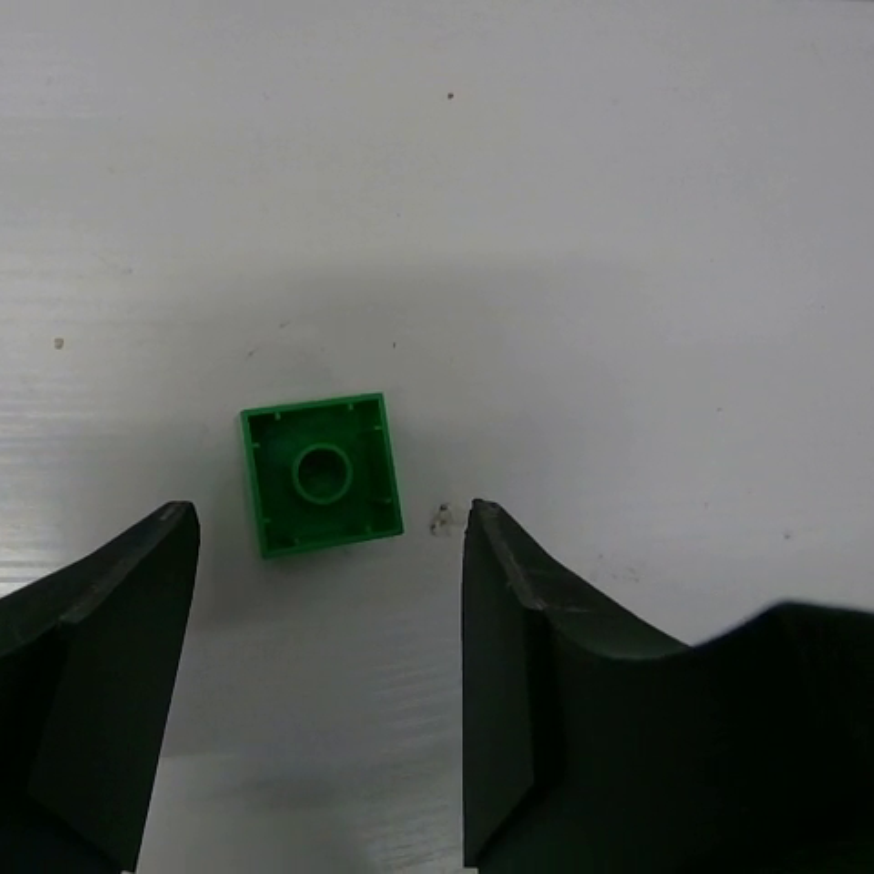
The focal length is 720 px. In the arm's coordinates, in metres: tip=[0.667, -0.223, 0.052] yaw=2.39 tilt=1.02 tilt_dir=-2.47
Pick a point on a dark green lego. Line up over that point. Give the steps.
Dark green lego: pixel (321, 468)
Where the gripper would land: (291, 523)
Error right in the image ~ 0.007 m
Error up in the image ~ 0.012 m
Image right, in the arm's axes = (cos(yaw), sin(yaw)) = (cos(2.39), sin(2.39)) = (-0.731, 0.683)
Image up, in the arm's axes = (-sin(yaw), cos(yaw)) = (-0.683, -0.731)
Move = error right * image right + error up * image up = 0.007 * (-0.731, 0.683) + 0.012 * (-0.683, -0.731) = (-0.013, -0.004) m
New position = tip + move = (0.667, -0.223) + (-0.013, -0.004) = (0.654, -0.227) m
Length of the move = sqrt((-0.013)**2 + (-0.004)**2) = 0.014 m
Already lined up (within 0.02 m)? 0.014 < 0.02, so yes
